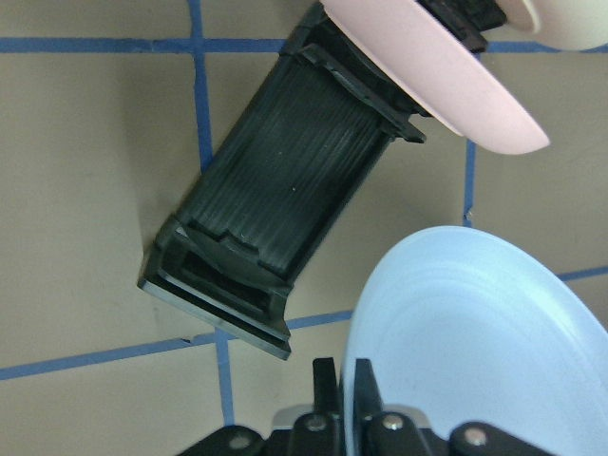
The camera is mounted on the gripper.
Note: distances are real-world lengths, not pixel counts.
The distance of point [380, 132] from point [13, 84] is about 0.287 m.
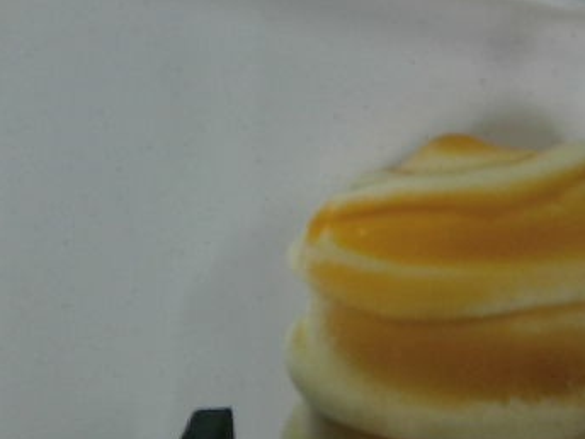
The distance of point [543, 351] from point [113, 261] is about 0.092 m.
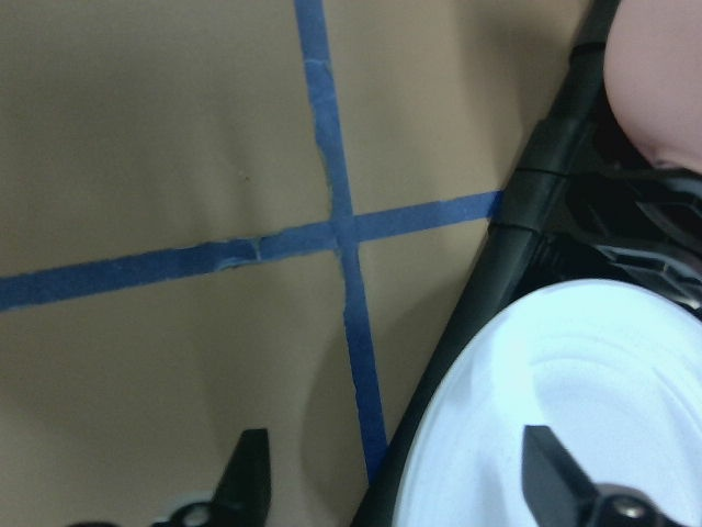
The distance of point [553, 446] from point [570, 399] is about 0.071 m.
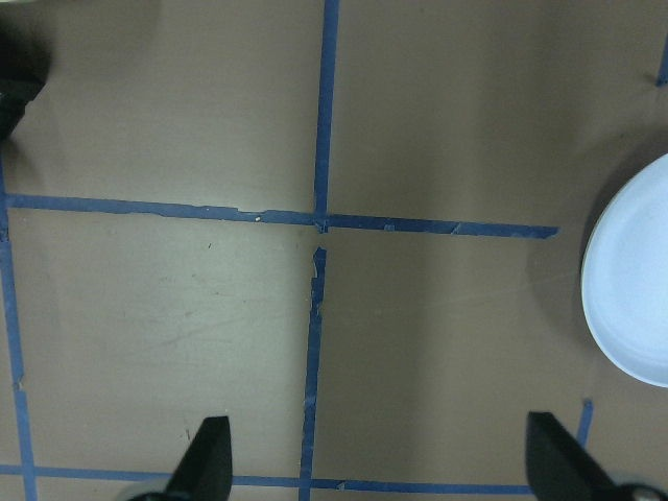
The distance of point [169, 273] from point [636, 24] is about 0.390 m.
